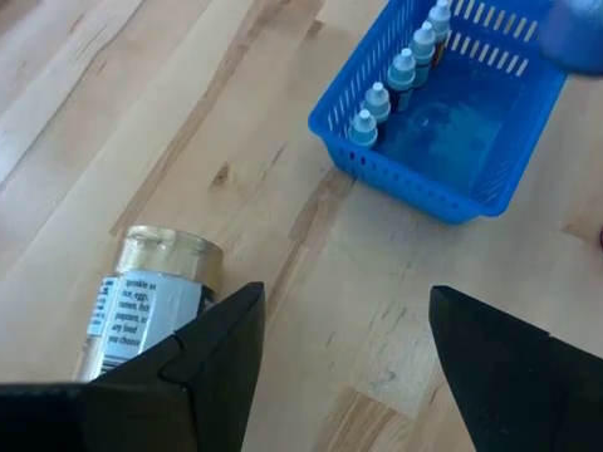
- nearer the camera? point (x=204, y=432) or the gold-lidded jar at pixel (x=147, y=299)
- point (x=204, y=432)
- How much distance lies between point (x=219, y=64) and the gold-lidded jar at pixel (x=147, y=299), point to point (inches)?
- 7.9 inches
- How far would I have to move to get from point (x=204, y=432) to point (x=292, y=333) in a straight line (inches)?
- 7.0 inches
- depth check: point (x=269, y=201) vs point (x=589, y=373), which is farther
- point (x=269, y=201)
